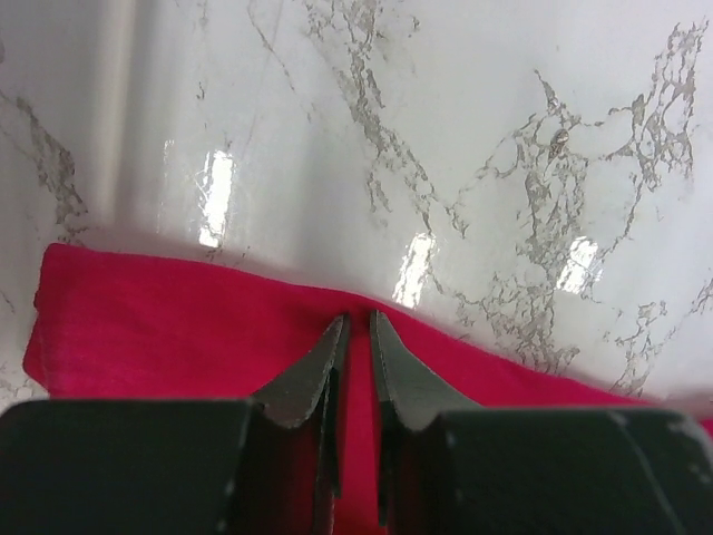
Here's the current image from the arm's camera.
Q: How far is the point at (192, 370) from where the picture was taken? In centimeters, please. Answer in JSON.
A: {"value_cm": 14.1}
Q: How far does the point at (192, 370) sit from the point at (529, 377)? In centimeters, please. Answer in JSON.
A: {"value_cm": 12.3}
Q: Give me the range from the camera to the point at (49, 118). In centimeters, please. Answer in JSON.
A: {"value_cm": 12.3}
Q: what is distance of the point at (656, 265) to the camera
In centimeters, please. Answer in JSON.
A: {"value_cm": 16.1}
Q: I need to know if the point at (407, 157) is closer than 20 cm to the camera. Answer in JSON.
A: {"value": true}
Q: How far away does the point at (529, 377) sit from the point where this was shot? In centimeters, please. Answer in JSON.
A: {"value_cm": 16.7}
